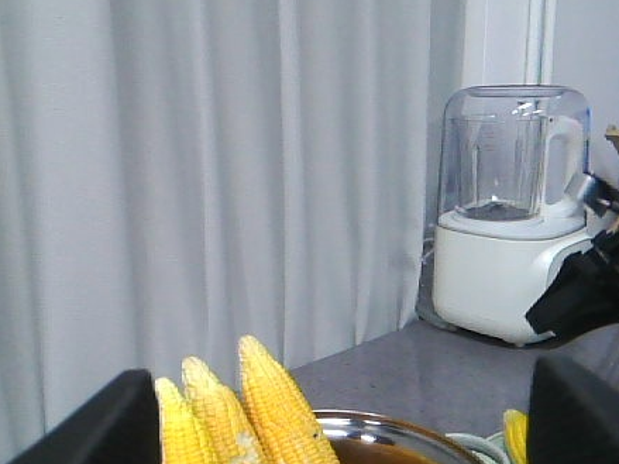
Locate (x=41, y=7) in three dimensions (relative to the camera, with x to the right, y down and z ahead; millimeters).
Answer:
(-249, -209, 668)

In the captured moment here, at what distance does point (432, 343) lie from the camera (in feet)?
3.344

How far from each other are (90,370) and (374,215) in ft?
1.426

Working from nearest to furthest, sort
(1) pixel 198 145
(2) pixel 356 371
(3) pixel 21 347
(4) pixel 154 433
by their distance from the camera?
(4) pixel 154 433 → (3) pixel 21 347 → (1) pixel 198 145 → (2) pixel 356 371

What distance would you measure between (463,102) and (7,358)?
679 millimetres

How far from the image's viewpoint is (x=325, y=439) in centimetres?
50.9

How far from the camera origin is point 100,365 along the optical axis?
2.512 ft

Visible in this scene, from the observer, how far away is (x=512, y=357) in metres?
0.966

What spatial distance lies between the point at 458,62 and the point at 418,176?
21.1 cm

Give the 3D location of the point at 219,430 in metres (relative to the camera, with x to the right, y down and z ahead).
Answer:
(-0.062, 0.136, 0.482)

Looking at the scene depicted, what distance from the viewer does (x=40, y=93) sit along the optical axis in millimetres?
685

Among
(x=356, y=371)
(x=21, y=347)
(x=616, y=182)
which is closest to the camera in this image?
(x=21, y=347)

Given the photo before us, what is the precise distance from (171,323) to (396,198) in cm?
37.8

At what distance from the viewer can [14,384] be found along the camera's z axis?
72.7 cm

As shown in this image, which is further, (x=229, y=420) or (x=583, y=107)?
(x=583, y=107)

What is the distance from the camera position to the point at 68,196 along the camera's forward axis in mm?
711

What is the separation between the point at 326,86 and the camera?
2.939 feet

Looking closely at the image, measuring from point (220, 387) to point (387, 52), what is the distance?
0.593 meters

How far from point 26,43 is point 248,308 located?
1.335 ft

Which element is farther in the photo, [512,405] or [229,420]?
[512,405]

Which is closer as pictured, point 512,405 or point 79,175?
point 79,175

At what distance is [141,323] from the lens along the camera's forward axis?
31.79 inches

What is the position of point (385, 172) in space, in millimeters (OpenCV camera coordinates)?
(109, -85, 992)
